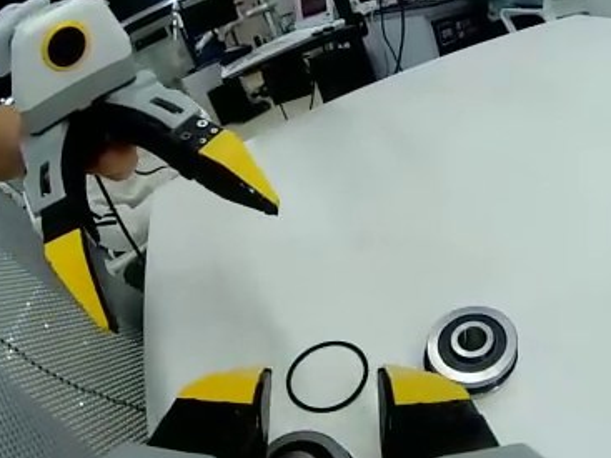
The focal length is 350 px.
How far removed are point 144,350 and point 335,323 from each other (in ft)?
0.48

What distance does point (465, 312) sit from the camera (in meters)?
0.15

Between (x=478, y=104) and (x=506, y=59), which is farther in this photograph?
(x=506, y=59)

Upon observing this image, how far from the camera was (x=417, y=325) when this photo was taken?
0.580 feet

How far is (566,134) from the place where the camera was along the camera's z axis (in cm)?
25.6

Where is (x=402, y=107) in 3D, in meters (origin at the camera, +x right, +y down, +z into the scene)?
(0.129, -0.161, 0.439)

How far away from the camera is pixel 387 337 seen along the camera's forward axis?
0.18m

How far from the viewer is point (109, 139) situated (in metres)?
0.20

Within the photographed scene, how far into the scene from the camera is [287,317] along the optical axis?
0.22m

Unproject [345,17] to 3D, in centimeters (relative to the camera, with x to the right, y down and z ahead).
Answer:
(8.3, -44.3, 64.6)

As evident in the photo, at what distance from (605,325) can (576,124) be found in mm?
237

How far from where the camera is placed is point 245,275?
0.875ft

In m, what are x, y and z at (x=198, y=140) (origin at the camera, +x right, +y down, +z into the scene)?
(-0.052, -0.042, 0.163)

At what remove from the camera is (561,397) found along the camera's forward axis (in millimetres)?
111

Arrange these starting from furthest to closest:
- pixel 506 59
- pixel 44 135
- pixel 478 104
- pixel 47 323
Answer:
pixel 506 59 > pixel 478 104 > pixel 47 323 > pixel 44 135

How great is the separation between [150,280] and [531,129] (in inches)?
15.52

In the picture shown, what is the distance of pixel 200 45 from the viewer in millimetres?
3373

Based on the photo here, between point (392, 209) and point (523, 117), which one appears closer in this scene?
point (392, 209)

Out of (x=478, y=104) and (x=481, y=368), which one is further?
(x=478, y=104)

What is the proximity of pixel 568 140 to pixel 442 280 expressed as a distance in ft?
0.65

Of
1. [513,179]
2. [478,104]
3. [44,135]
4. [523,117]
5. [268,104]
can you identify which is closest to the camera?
[44,135]

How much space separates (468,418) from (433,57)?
2.06 m

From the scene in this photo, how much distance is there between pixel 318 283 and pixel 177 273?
142 millimetres
